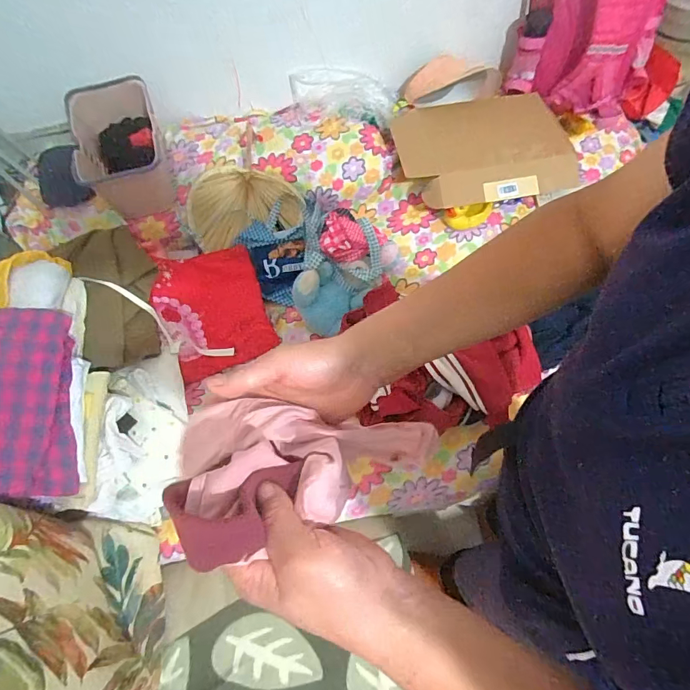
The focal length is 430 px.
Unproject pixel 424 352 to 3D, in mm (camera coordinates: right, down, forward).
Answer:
(62, 6, 332)

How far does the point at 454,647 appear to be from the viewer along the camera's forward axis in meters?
0.22

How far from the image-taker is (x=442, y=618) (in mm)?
232

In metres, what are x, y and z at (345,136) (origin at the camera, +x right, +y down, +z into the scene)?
(0.001, -0.559, 1.143)

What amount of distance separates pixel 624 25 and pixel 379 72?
0.67 m

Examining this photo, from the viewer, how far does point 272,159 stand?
3.693 feet

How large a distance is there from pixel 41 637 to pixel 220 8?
1.28 m

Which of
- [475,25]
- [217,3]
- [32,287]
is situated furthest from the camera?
[475,25]

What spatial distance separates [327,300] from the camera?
38.83 inches

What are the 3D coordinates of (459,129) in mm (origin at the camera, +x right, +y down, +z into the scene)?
(306, -579, 1141)

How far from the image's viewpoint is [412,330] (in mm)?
329

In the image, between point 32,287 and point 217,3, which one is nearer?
point 32,287

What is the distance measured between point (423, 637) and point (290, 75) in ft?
4.14

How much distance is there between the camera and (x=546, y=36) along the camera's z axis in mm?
1103

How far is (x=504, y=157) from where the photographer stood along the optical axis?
1.10 metres

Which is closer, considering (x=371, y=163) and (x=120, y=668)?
(x=120, y=668)

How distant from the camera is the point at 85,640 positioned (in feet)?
2.16

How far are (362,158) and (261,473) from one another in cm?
105.0

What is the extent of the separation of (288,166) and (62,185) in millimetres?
624

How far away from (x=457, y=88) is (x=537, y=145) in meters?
0.28

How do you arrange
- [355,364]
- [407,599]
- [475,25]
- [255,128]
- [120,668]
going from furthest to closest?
[475,25] → [255,128] → [120,668] → [355,364] → [407,599]

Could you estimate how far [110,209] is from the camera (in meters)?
1.10

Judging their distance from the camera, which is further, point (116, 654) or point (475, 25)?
point (475, 25)
